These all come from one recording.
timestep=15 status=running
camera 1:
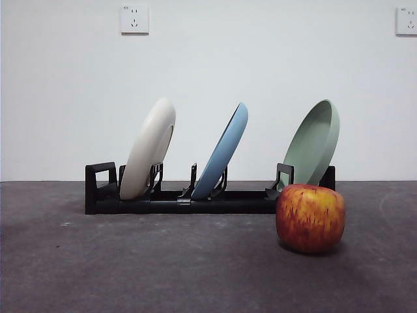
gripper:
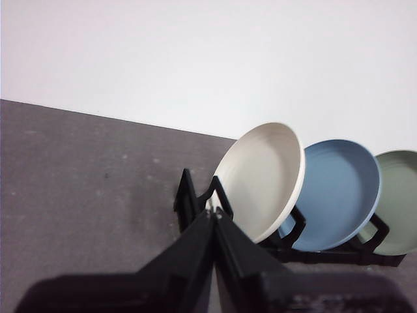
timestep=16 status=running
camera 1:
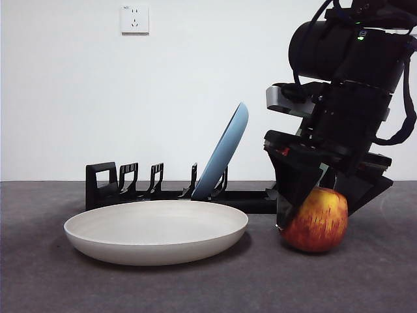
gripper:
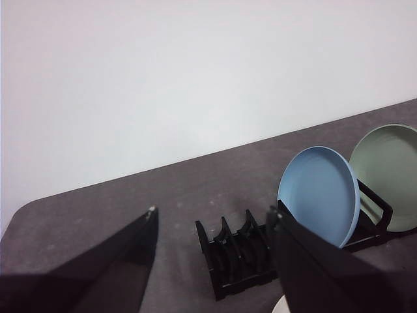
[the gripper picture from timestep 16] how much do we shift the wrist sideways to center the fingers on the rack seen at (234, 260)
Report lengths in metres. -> right by 0.039
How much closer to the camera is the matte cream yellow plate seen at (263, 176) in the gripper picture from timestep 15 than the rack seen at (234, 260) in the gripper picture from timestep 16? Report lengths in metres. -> 0.081
